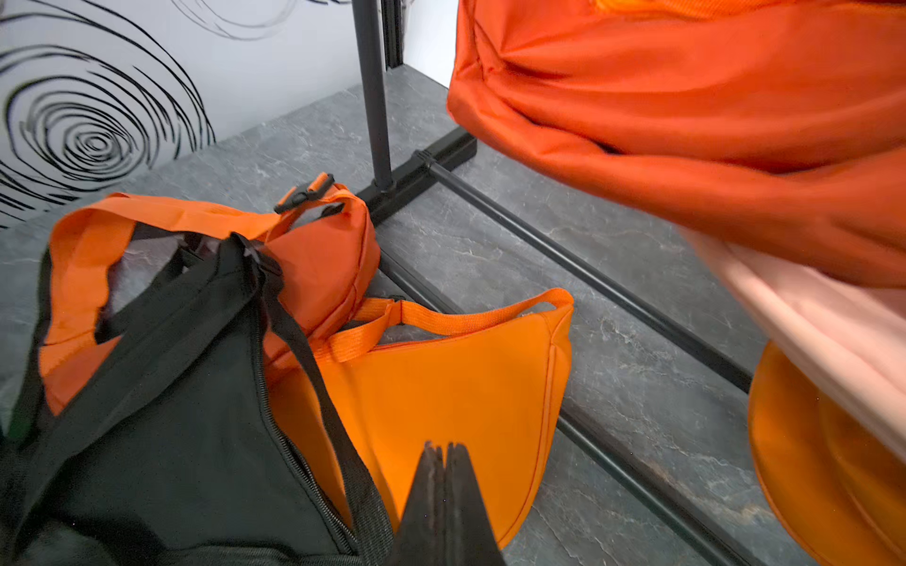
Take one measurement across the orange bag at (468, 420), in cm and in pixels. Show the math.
Real size ~ 17.0 cm
Edge pixels: (345, 427), (556, 416)
Size in the image = sqrt((556 - 345)**2 + (427 - 416)**2) = 211 px
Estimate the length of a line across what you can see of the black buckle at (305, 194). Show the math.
Real size ~ 7.0 cm
Edge pixels: (274, 210), (334, 181)
Size in the image = sqrt((334 - 274)**2 + (210 - 181)**2) = 67 px
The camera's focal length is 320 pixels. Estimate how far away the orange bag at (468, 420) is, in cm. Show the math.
Distance = focal length * real size / size in the image = 320 * 17.0 / 211 = 25.8 cm
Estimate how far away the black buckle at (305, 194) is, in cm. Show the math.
Distance = focal length * real size / size in the image = 320 * 7.0 / 67 = 33.4 cm
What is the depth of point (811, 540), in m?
0.194
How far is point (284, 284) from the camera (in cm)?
28.3
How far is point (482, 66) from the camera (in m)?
0.201
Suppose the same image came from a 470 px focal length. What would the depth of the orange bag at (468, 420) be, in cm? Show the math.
Distance = focal length * real size / size in the image = 470 * 17.0 / 211 = 37.9 cm
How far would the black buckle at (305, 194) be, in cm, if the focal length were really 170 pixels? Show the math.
Distance = focal length * real size / size in the image = 170 * 7.0 / 67 = 17.8 cm
